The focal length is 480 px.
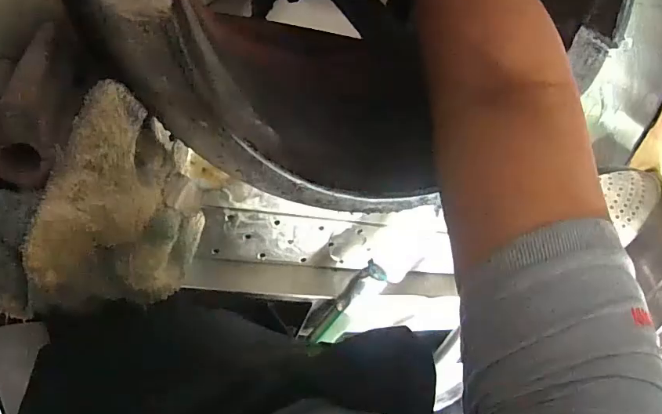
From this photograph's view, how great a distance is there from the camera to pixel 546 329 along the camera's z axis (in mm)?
193

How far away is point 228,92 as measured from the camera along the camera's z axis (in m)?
0.290

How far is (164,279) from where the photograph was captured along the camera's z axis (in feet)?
0.975

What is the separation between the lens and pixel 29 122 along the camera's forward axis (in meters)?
0.205

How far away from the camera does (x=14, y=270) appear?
0.711 feet

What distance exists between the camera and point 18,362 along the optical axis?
0.408m

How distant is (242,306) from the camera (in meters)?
0.510

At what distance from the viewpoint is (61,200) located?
219 millimetres

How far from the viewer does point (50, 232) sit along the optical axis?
0.728 feet
